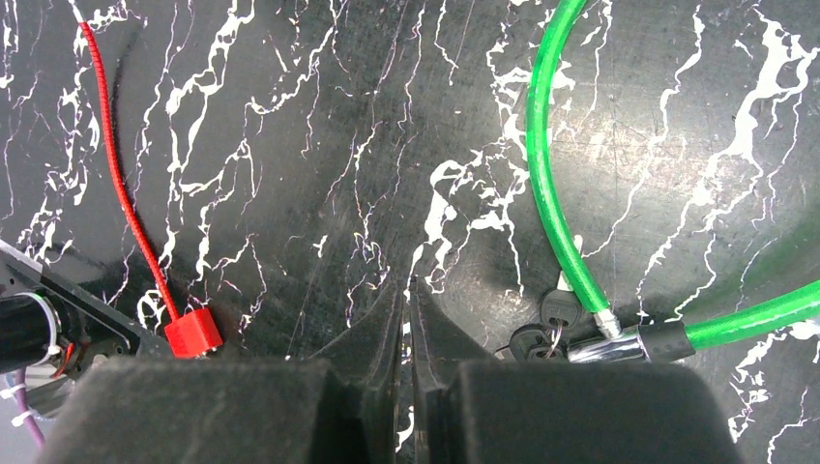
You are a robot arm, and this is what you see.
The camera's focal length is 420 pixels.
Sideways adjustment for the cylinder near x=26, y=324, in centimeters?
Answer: left by 31.2
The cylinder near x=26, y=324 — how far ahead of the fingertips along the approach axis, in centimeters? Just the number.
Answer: 8.6
